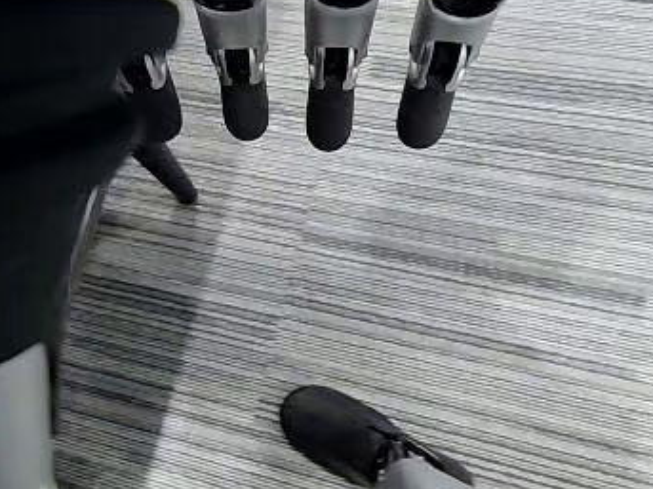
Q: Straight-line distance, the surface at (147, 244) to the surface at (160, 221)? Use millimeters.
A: approximately 29 mm
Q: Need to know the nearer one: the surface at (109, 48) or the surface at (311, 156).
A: the surface at (109, 48)
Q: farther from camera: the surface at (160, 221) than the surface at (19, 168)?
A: yes
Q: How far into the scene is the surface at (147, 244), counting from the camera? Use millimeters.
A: approximately 629 mm
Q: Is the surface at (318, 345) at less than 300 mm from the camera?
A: no
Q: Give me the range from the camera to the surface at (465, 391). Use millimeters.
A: approximately 560 mm
